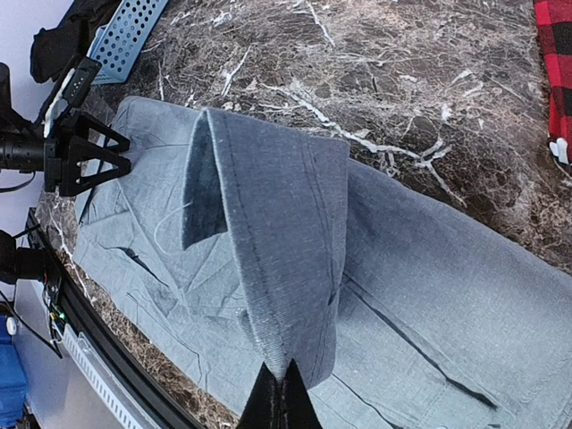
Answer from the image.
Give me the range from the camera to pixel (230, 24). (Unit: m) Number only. 0.349
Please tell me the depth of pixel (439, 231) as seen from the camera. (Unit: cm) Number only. 20.4
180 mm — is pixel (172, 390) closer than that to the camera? No
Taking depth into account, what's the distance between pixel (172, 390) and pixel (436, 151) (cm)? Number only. 36.0
